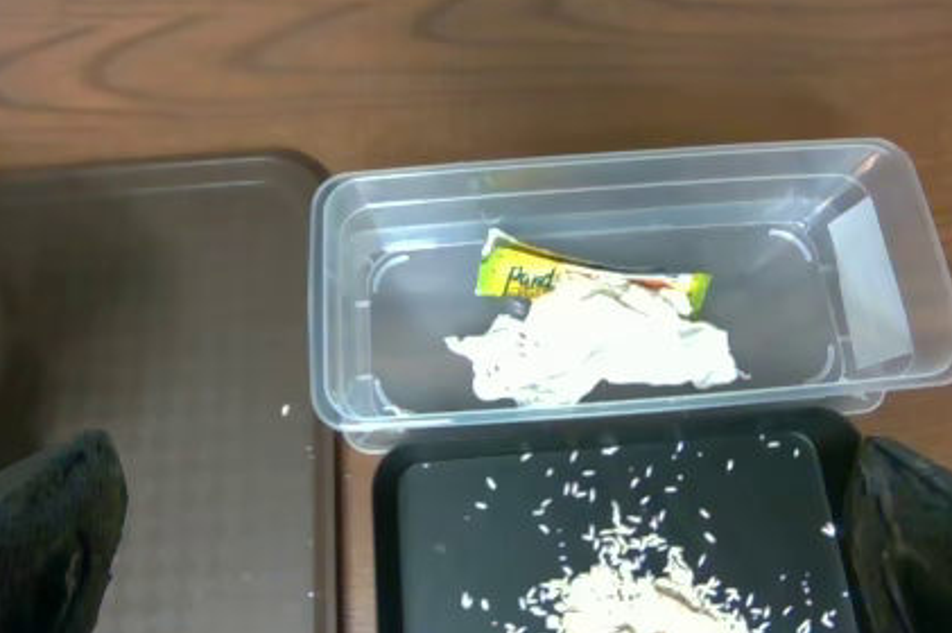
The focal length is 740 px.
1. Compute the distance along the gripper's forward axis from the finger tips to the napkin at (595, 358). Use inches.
11.3
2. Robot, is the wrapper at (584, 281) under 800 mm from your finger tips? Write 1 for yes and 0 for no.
1
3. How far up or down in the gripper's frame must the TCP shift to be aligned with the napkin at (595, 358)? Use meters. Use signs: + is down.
0.175
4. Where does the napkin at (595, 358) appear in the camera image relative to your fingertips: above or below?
above
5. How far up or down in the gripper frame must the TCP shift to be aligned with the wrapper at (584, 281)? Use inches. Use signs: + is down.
5.5
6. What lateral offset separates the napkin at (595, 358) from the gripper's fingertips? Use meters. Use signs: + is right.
0.068
